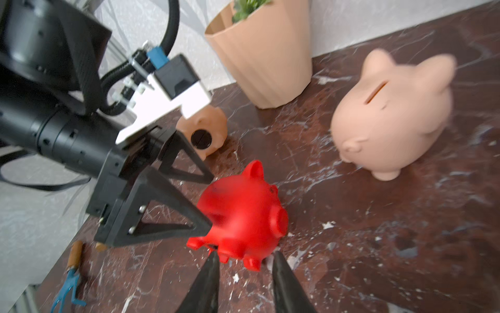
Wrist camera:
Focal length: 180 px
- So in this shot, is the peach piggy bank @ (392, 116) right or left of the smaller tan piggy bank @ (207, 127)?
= right
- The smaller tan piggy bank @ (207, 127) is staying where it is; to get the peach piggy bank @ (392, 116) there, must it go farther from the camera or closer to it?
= farther
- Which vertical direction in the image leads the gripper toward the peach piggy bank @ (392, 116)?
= up
